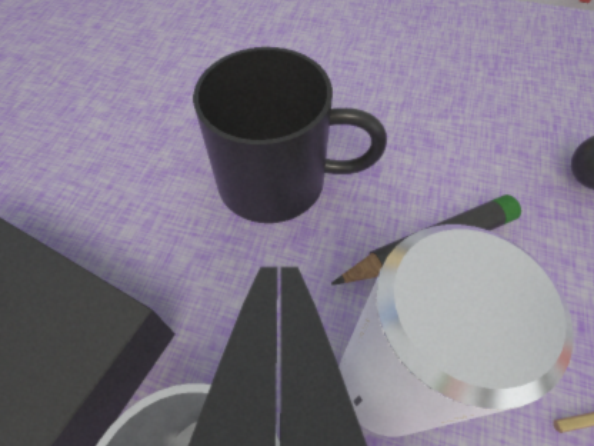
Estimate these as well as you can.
| point-to-point distance the can at x=456, y=332–the box at x=16, y=356 (cm) | 19.6 |
| point-to-point distance the mug at x=267, y=110–the marker at x=476, y=217 (cm) | 15.9 |
| point-to-point distance the spot at x=137, y=418–the spot at x=541, y=36 (cm) | 44.4 |
